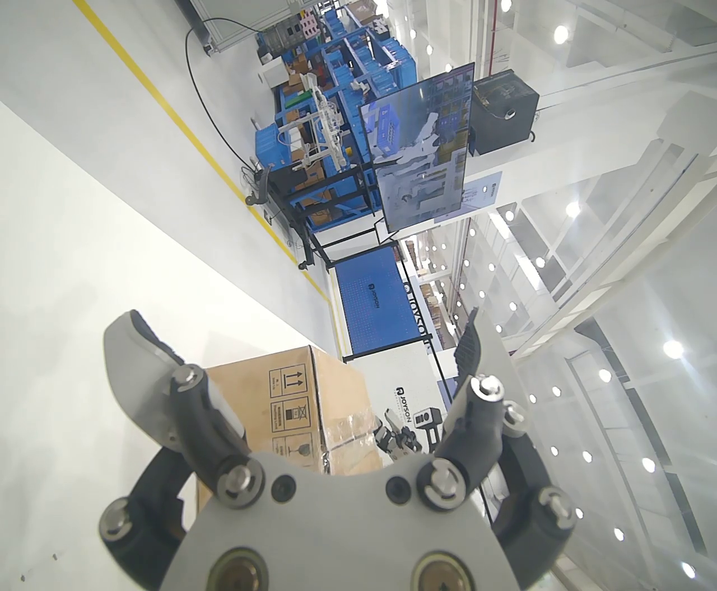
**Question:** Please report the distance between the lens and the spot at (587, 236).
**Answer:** About 3.92 m.

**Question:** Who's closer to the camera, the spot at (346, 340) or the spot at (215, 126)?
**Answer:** The spot at (215, 126).

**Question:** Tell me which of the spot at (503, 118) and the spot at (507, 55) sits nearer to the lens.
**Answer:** The spot at (503, 118).

